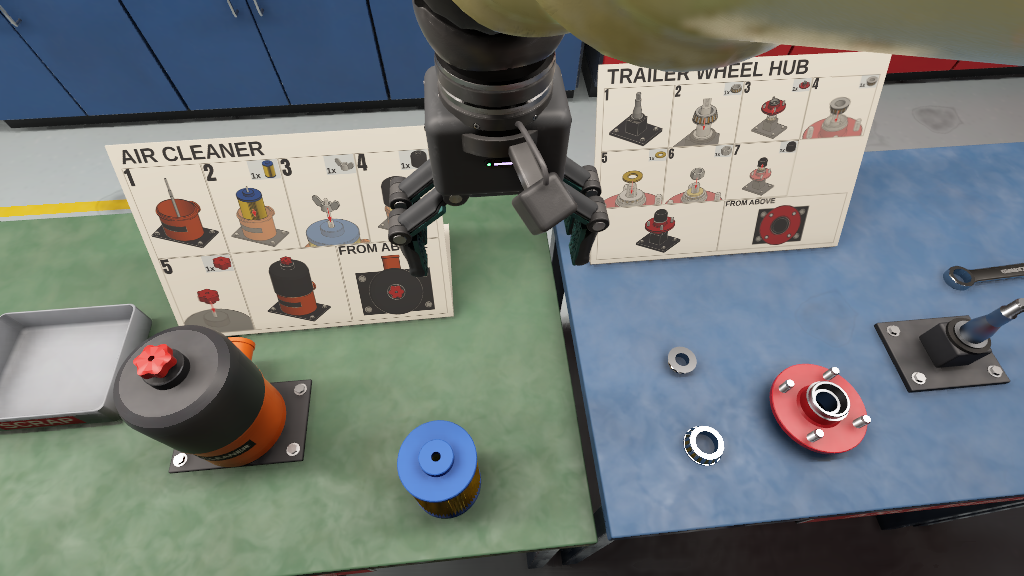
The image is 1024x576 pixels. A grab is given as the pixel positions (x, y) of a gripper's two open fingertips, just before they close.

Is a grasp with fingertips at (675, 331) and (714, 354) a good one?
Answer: No

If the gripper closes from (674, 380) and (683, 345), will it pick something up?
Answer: Yes

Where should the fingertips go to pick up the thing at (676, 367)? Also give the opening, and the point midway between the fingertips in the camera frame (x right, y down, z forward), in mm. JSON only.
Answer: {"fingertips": [[661, 349], [699, 376]], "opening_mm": 64, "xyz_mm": [246, 110, 759]}

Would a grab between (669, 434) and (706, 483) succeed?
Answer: No

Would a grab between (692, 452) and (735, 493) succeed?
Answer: No

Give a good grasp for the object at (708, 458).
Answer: [[682, 423], [722, 469]]

